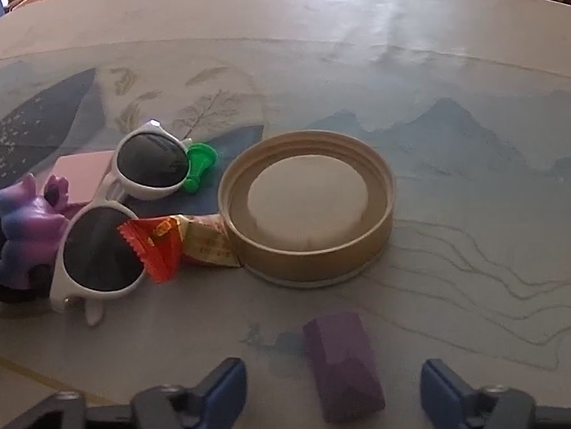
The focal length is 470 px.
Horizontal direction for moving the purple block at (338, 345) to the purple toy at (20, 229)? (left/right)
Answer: left
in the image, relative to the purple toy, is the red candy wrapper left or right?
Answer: right
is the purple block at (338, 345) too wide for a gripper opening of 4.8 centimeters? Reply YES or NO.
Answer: NO
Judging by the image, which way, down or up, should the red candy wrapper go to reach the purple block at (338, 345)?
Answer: down
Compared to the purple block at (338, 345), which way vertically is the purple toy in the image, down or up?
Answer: up
